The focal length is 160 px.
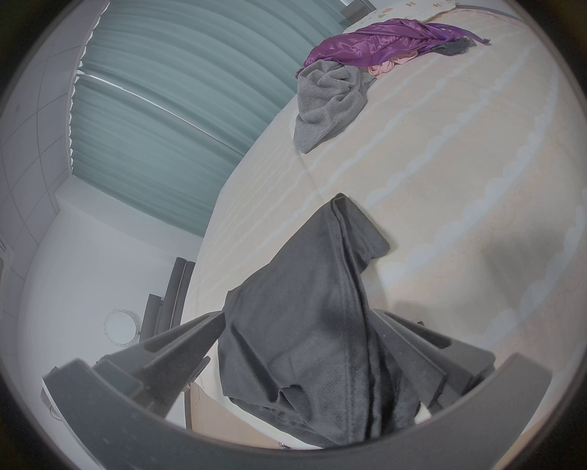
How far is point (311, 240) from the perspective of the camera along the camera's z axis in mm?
180

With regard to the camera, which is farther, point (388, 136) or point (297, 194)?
point (297, 194)

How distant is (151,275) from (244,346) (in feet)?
8.431

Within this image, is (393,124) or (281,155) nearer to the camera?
(393,124)

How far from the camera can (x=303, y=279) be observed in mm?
170

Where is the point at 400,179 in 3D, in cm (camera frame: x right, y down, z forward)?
(10.9, -5.7, 13.8)

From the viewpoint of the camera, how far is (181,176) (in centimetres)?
158.1

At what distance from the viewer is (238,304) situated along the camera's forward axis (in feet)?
0.831

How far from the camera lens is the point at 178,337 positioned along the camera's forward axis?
5.3 centimetres

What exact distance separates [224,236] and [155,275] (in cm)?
223.9

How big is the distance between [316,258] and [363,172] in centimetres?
12.2

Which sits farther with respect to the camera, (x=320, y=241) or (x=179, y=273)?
(x=179, y=273)

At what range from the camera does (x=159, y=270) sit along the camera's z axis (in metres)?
1.885

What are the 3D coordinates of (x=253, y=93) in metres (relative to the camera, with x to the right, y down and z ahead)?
(-0.344, -1.214, 1.057)

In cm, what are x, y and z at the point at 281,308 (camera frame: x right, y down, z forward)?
(-1.4, 8.7, 17.7)

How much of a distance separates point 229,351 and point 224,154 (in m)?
1.732

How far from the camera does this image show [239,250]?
388 millimetres

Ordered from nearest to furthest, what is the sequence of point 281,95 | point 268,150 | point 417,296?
point 417,296 < point 268,150 < point 281,95

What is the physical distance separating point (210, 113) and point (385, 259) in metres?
1.725

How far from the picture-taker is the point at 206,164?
1.521 metres

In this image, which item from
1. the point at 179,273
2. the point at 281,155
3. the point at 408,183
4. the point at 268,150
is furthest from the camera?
the point at 179,273

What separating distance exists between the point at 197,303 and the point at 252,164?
68.4cm

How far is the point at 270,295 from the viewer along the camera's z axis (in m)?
0.200
